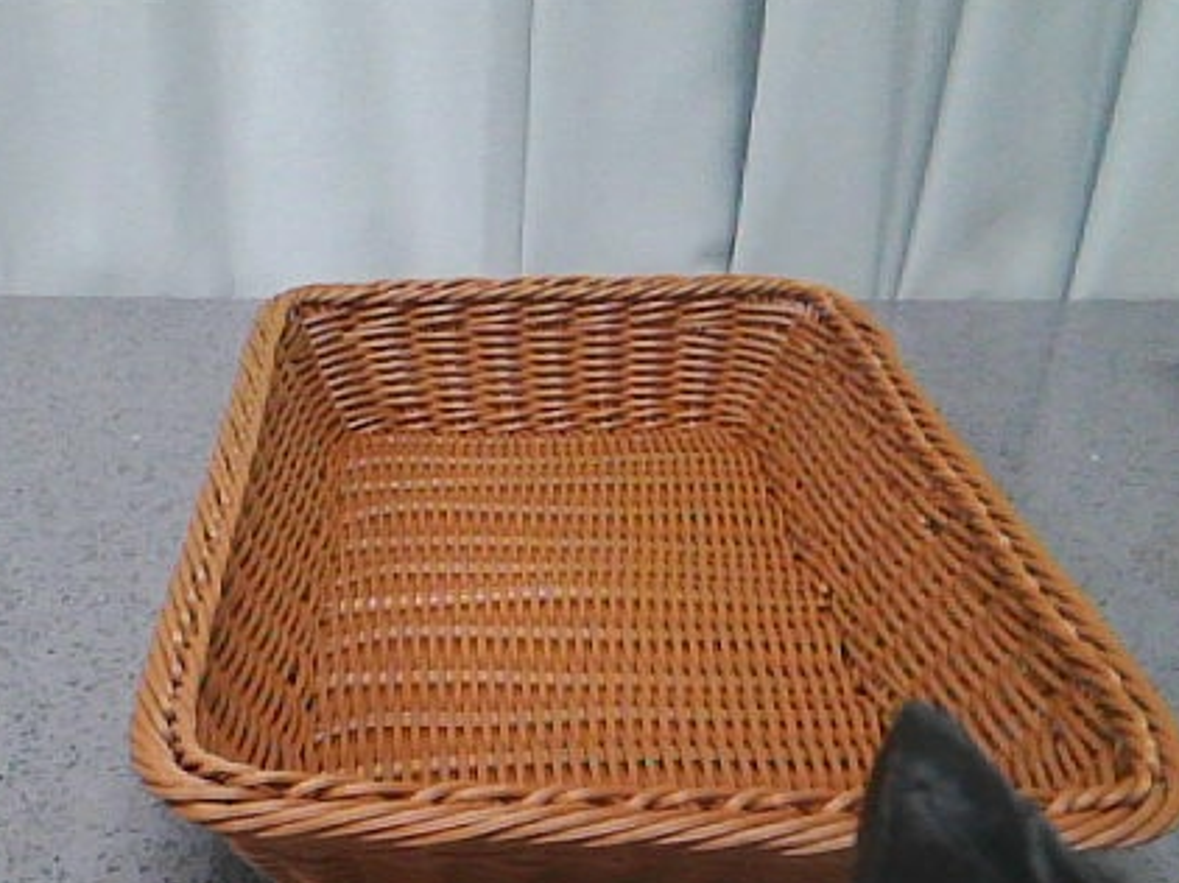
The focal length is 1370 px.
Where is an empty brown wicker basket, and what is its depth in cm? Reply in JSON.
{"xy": [635, 806], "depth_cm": 29.2}
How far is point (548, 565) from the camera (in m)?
0.485
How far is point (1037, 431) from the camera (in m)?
0.609
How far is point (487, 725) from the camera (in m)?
0.404
